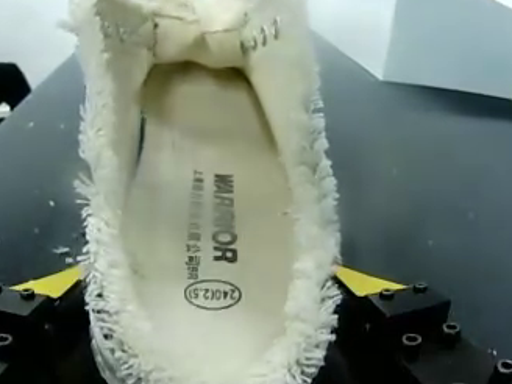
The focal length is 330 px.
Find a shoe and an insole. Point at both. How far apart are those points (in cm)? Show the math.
Shoe: at (211, 189), depth ≈ 13.8 cm
Insole: at (206, 228), depth ≈ 11.9 cm
Offset across the image ≈ 1.3 cm
Depth offset = 13.8 − 11.9 = 1.9 cm
Total distance = √(offset across the image² + depth offset²) = √(1.3² + 1.9²) = 2.3 cm
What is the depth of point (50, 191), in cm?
16.6
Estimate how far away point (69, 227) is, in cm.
14.5
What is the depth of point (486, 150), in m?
0.221
